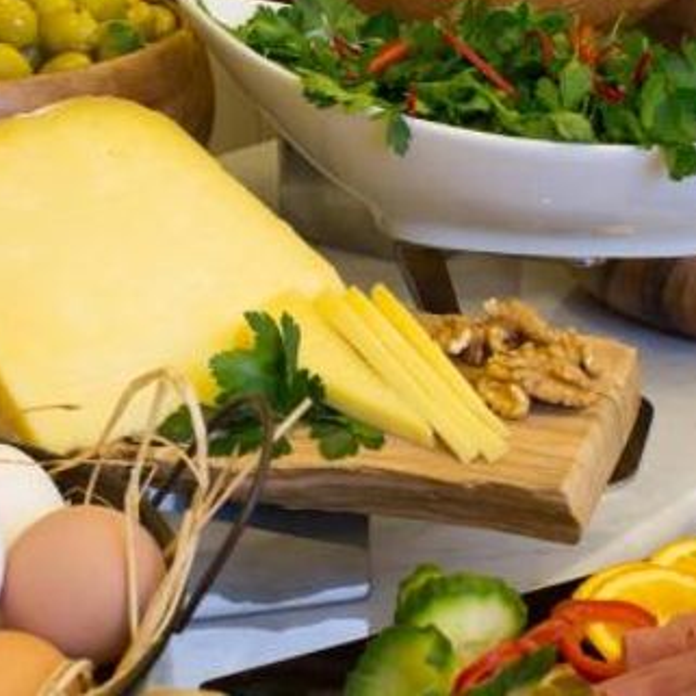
Say how much deeper the white ceramic bowl @ <517, 172> sits than the brown egg @ <79, 580>.
[A] 4 ft
[B] 1 ft
[C] 2 ft
Answer: [B] 1 ft
Distance of the point at <690, 107> from the lens?
[A] 24 ft
[B] 8 ft
[C] 4 ft
[D] 13 ft
Answer: [C] 4 ft
If I'm looking through this camera, how far away is the point at <122, 289>? Roughly is fine.
Answer: 4 ft
Given 2 ft, is the point at <471, 181> nearer the camera than that?
[A] No
[B] Yes
Answer: [A] No
